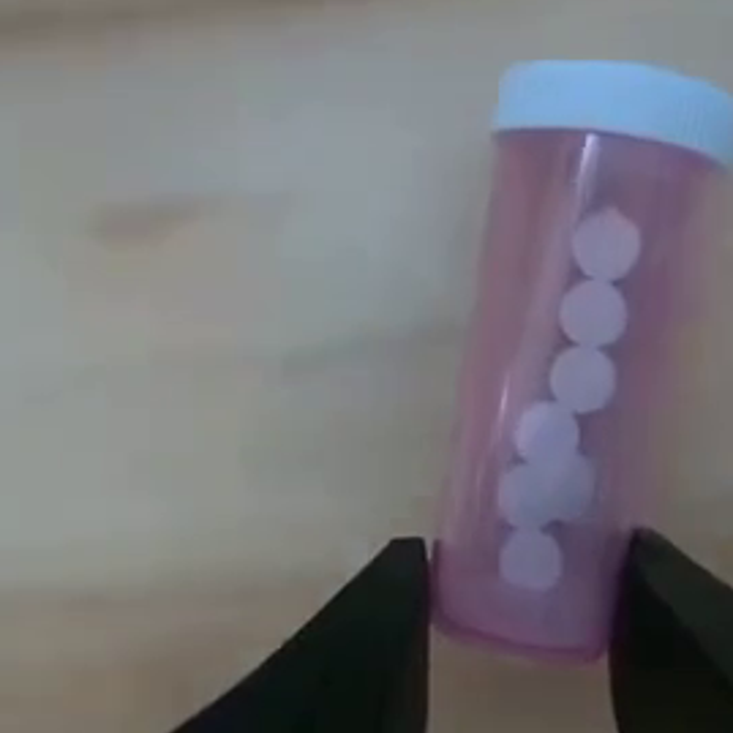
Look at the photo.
<question>The pink bottle at column 589, row 339 — how long is it? Roughly is fine.</question>
<answer>Around 6 cm</answer>
<question>Would you say the pink bottle at column 589, row 339 is wider than 1 cm? Reply YES or NO.</question>
<answer>YES</answer>
<question>Please tell me the depth of the pink bottle at column 589, row 339 as seen from the camera. Roughly is fine.</question>
<answer>Around 10 cm</answer>
